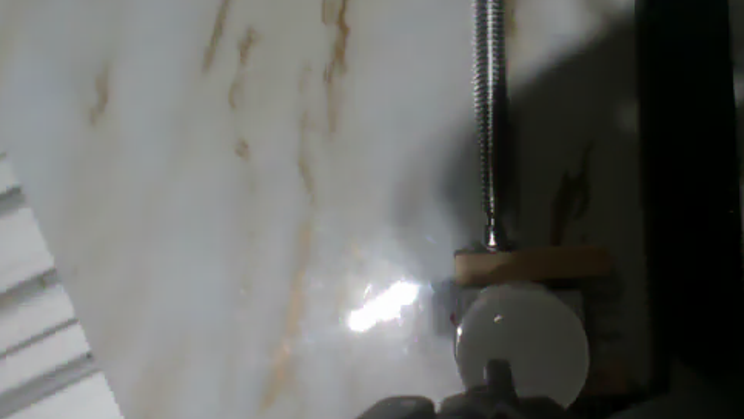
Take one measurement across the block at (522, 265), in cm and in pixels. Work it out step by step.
Physical size ≈ 7.7 cm
Edge pixels: (455, 269), (614, 260)
Apparent size = √((614 − 455)² + (269 − 260)²) = 159 px
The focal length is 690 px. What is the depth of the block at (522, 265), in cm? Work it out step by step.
Distance from the camera = focal length × physical size ÷ apparent size = 690 × 7.7 ÷ 159 = 33.4 cm
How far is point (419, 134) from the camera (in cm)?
35.3
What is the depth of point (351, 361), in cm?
34.9
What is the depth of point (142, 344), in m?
0.346
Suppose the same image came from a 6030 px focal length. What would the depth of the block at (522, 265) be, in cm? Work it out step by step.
Distance from the camera = focal length × physical size ÷ apparent size = 6030 × 7.7 ÷ 159 = 292.0 cm
